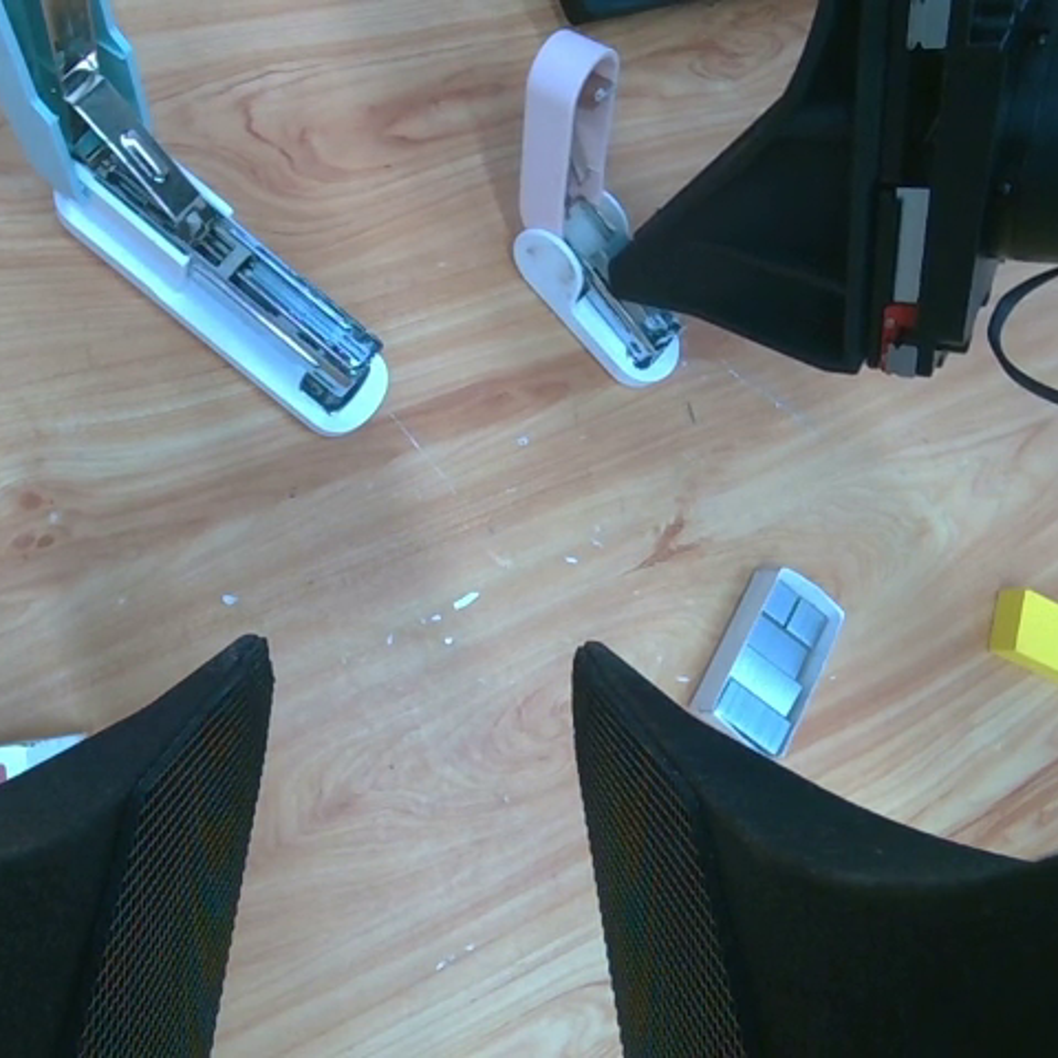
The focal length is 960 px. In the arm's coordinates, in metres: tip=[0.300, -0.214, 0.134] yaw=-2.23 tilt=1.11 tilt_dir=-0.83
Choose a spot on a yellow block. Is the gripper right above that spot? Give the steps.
Yellow block: at (1045, 638)
Spot straight below the gripper: (278, 689)
Offset right in the picture ≈ 0.280 m
Offset up in the picture ≈ 0.026 m
Picture right, in the arm's axes = (cos(yaw), sin(yaw)) = (cos(-2.23), sin(-2.23)) = (-0.612, -0.790)
Picture up, in the arm's axes = (-sin(yaw), cos(yaw)) = (0.790, -0.612)
Move = offset right × picture right + offset up × picture up = 0.280 × (-0.612, -0.790) + 0.026 × (0.790, -0.612) = (-0.151, -0.237) m
New position = tip + move = (0.300, -0.214) + (-0.151, -0.237) = (0.149, -0.451) m
Length of the move = √((-0.151)² + (-0.237)²) = 0.281 m
Lined up (within 0.02 m)? 0.281 ≥ 0.02, so no
